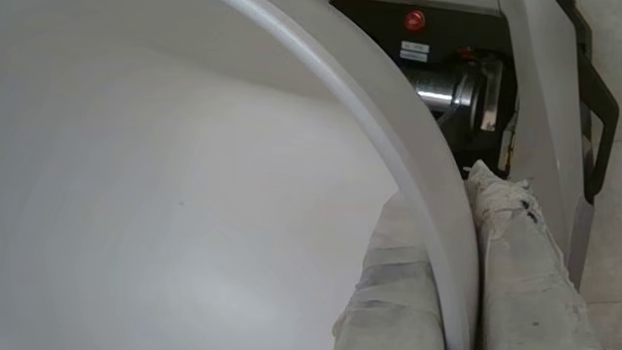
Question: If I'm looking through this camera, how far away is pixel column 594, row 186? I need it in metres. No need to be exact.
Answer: about 0.95 m

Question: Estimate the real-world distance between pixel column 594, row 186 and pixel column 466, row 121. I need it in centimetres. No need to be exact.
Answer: about 22 cm

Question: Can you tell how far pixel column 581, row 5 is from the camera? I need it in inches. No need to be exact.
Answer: about 41 in

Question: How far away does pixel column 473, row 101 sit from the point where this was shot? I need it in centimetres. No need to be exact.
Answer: about 100 cm

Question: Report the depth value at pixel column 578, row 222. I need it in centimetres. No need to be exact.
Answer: about 94 cm

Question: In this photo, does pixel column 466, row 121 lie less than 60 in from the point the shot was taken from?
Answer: yes

